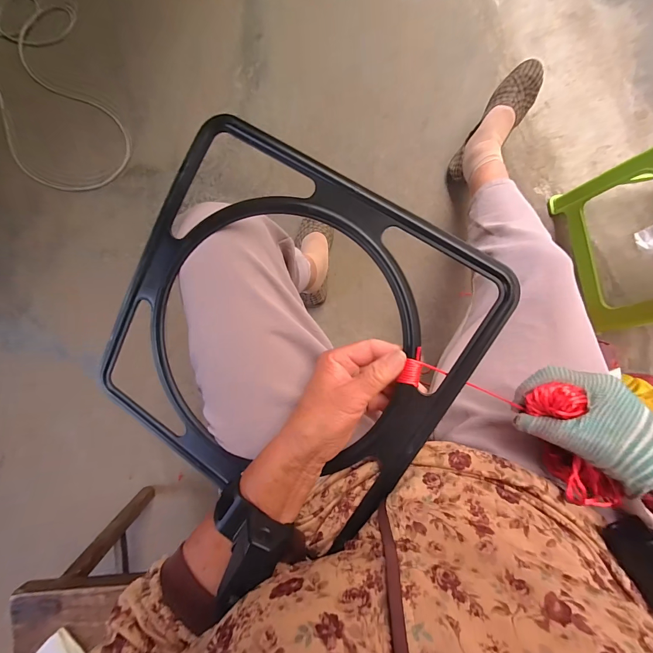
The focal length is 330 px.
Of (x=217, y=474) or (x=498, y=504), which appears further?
(x=217, y=474)

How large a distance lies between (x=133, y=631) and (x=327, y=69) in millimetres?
1115

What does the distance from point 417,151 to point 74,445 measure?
5.759 ft

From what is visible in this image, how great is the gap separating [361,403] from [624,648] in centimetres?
18.7

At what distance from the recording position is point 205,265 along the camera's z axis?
0.319 metres

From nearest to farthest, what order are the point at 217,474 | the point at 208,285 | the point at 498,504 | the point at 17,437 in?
the point at 498,504
the point at 208,285
the point at 217,474
the point at 17,437

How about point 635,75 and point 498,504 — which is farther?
point 635,75

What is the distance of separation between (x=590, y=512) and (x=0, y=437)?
1651 mm

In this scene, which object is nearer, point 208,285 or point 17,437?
point 208,285

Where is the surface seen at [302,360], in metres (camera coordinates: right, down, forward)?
(-0.025, 0.035, 0.334)

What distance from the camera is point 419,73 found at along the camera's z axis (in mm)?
825

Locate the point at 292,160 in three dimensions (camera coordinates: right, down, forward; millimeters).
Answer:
(-31, -152, 298)

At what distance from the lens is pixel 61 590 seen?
56.1cm

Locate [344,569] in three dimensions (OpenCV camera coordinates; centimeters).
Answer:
(1.3, 16.7, 22.4)

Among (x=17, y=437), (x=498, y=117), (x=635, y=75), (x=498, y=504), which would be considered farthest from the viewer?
(x=17, y=437)

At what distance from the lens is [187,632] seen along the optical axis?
0.250m

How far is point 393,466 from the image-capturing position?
290 millimetres

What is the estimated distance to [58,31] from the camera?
0.962 m

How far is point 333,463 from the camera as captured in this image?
0.306 m

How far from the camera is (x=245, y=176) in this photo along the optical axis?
864 mm

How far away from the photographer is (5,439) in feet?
3.811

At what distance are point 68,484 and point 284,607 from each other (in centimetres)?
179.6

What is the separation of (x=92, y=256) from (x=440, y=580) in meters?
1.096
